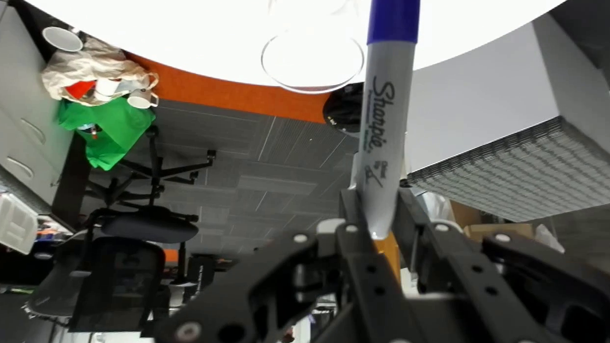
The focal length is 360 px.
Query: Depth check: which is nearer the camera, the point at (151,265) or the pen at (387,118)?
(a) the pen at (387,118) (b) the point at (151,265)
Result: a
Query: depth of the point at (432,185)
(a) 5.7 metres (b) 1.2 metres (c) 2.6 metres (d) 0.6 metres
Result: b
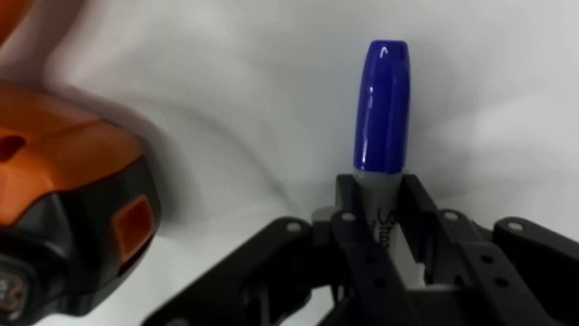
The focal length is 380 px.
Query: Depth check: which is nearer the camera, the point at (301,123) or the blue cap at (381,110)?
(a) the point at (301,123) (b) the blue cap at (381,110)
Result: b
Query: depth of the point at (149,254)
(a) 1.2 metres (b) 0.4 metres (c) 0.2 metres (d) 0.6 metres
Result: c
